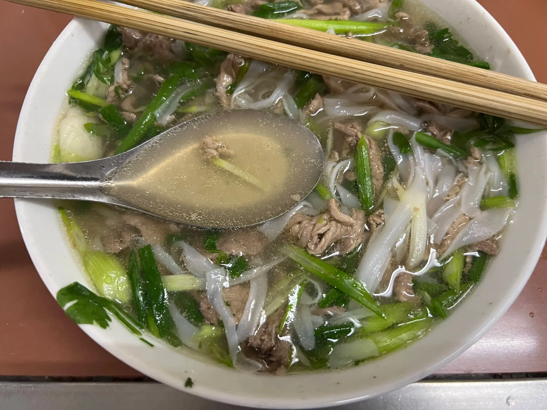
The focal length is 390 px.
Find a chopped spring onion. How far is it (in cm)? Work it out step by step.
Position in the image: (338, 26)
Endpoints: (278, 20), (385, 28)
Size in pixels = √((385 − 278)² + (28 − 20)²) = 107 px
Real size ≈ 4.7 cm
Distance from the camera = focal length × real size / size in pixels = 390 × 4.7 / 107 = 17.1 cm
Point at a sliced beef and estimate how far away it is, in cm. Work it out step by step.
Position in the image: (328, 229)
Endpoints: (290, 232), (363, 227)
Size in pixels = √((363 − 290)² + (232 − 227)²) = 73 px
Real size ≈ 2.7 cm
Distance from the camera = focal length × real size / size in pixels = 390 × 2.7 / 73 = 14.4 cm
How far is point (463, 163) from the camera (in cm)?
15.1
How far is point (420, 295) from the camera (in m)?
0.137
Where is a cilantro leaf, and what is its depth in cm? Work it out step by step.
Position in the image: (92, 307)
Endpoints: (57, 293), (141, 333)
Size in pixels = √((141 − 57)² + (333 − 293)²) = 93 px
Real size ≈ 3.0 cm
Distance from the camera = focal length × real size / size in pixels = 390 × 3.0 / 93 = 12.6 cm
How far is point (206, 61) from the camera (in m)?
0.168
